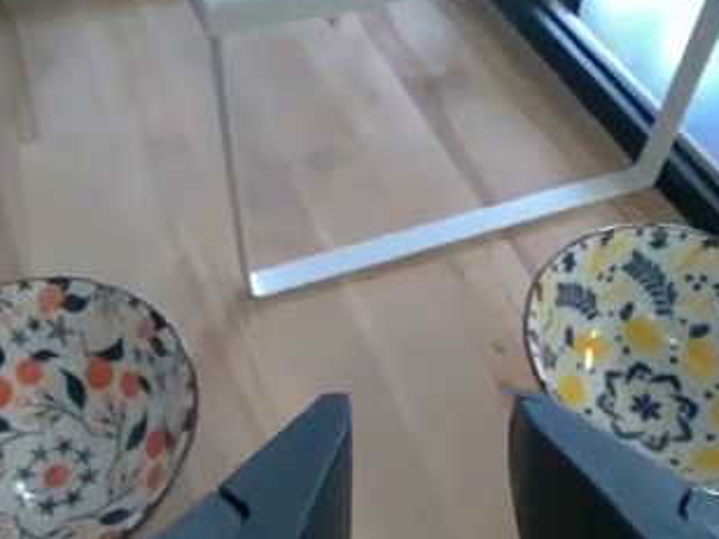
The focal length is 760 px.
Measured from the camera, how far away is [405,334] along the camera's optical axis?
345mm

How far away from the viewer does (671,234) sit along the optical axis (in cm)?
31.3

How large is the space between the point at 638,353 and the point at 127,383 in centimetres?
21.4

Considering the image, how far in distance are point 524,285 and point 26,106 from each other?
0.985ft

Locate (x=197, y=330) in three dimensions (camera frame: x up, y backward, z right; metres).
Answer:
(-0.028, -0.344, -0.074)

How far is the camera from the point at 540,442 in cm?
8.8

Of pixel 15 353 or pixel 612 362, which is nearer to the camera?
pixel 15 353

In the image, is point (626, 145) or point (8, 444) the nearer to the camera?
point (8, 444)

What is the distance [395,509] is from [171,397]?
0.315ft

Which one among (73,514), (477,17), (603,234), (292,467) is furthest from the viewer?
(477,17)

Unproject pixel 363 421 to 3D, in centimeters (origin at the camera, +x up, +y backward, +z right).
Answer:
(-6.4, -31.6, 0.1)

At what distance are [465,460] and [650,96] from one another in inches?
9.97

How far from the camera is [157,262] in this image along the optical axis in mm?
369

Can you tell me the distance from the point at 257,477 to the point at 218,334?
0.892ft

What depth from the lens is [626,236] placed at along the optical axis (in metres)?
0.314

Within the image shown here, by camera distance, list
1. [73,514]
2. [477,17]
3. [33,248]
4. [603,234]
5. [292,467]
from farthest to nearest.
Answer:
[477,17] > [33,248] > [603,234] > [73,514] > [292,467]

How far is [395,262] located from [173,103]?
0.174 meters

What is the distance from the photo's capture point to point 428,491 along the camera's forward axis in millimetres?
297

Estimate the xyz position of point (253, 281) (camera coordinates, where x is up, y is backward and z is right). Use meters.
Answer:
(-0.006, -0.359, -0.050)

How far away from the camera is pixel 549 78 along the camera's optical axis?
1.544 ft

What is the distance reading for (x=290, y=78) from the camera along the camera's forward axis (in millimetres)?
464

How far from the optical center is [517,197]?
15.89 inches

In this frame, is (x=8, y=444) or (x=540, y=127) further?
(x=540, y=127)
